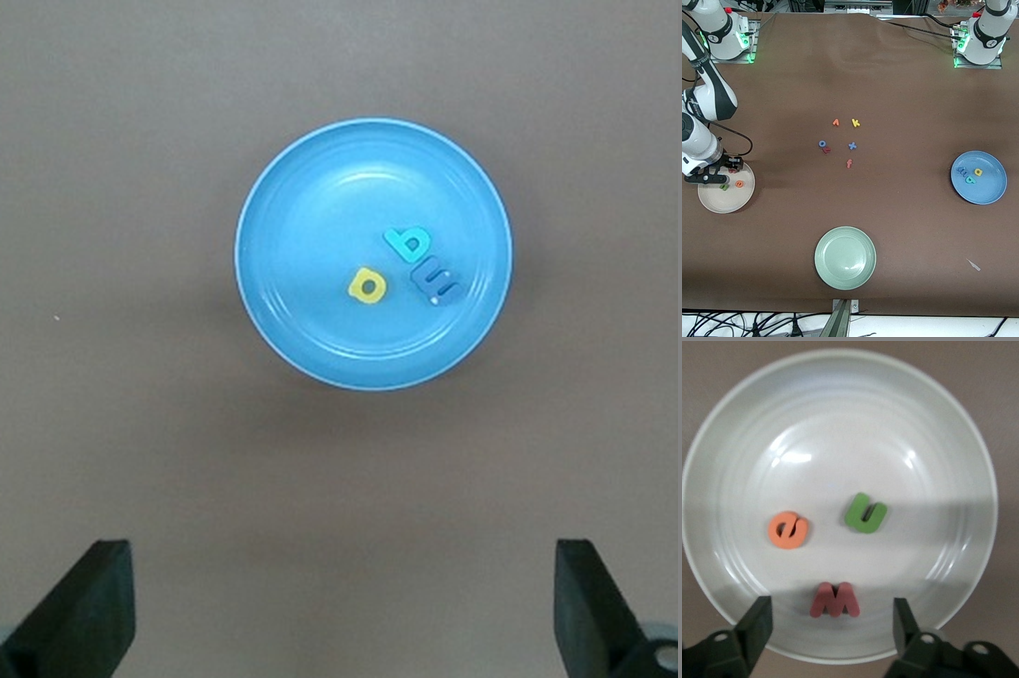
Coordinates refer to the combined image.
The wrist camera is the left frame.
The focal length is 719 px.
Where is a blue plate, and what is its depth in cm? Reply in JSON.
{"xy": [331, 195], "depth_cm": 52.2}
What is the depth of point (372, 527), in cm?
58.3
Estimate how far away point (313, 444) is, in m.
0.565
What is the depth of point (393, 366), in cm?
54.0
